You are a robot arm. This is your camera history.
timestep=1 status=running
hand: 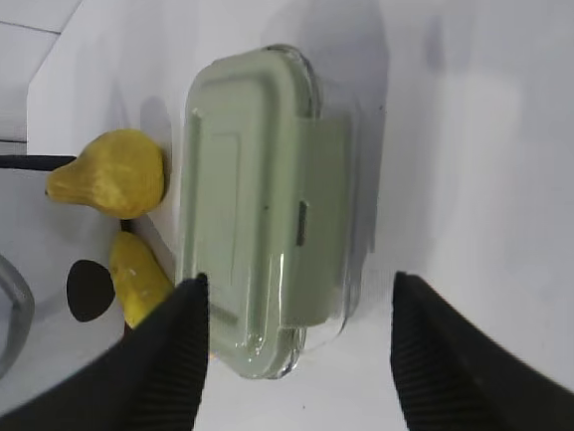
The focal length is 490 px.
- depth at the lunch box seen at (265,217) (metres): 0.20
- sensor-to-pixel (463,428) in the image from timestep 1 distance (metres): 0.07
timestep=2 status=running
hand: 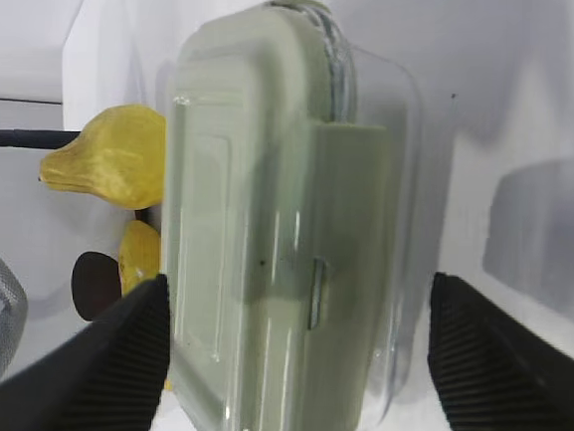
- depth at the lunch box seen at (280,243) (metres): 0.12
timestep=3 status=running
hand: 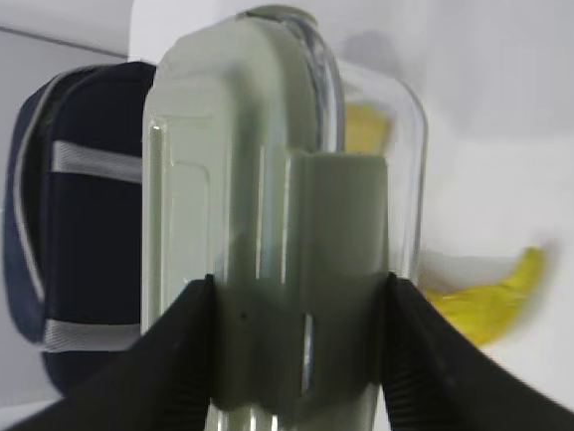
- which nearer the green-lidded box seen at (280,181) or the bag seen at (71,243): green-lidded box
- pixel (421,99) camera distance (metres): 0.34
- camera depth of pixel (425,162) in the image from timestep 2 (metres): 0.16
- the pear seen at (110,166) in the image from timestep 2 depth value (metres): 0.33
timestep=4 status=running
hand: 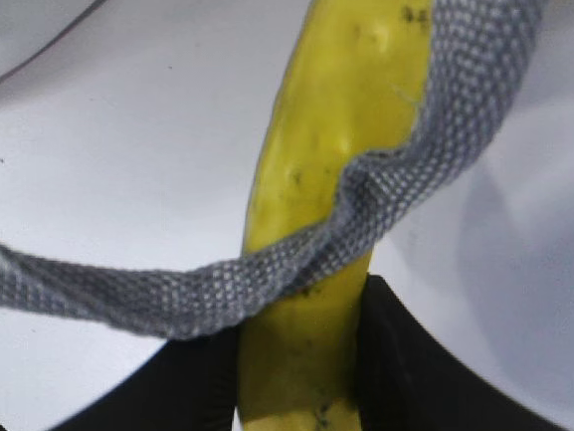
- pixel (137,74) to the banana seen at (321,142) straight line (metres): 0.13
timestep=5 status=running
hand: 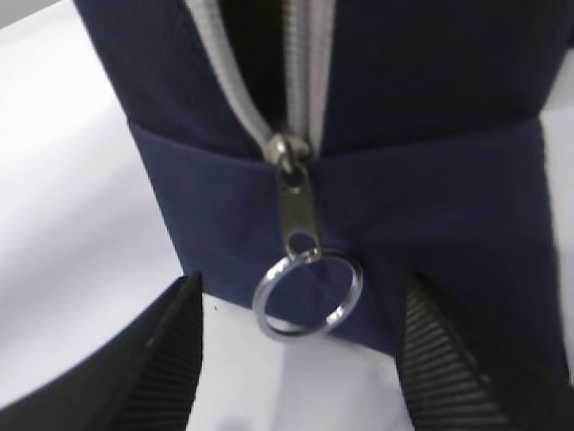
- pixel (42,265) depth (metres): 0.25
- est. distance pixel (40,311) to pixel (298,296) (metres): 0.14
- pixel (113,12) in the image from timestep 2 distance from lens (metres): 0.54
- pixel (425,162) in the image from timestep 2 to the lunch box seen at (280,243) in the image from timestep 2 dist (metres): 0.06
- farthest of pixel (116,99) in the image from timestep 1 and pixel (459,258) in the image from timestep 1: pixel (116,99) in the image from timestep 1
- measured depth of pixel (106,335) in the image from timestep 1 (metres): 0.45
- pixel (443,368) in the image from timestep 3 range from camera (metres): 0.08
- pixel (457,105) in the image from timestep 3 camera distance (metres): 0.31
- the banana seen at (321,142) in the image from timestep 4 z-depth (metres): 0.09
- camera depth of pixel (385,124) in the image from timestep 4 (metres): 0.09
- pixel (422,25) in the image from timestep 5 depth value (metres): 0.08
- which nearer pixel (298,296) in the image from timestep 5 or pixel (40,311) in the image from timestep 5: pixel (298,296) in the image from timestep 5
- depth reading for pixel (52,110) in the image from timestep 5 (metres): 0.38
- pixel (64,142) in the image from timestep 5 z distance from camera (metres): 0.34
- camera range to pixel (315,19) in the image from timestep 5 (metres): 0.08
